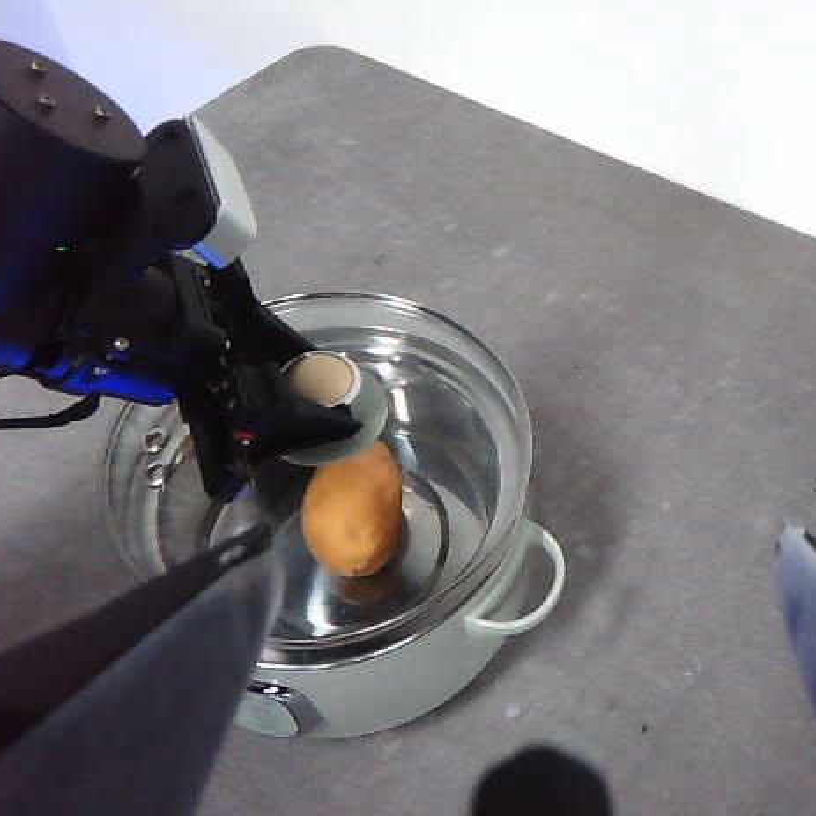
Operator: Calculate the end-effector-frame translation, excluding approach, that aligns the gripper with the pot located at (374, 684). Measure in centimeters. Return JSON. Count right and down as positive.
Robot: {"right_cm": -8, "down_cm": 23}
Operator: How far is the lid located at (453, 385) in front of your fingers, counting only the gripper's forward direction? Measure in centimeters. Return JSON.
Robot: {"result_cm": 38}
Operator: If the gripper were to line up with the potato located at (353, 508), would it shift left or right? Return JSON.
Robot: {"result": "left"}
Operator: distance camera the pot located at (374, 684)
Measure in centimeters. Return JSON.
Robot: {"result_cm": 43}
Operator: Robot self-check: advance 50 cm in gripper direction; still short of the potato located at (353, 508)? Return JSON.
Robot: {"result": false}
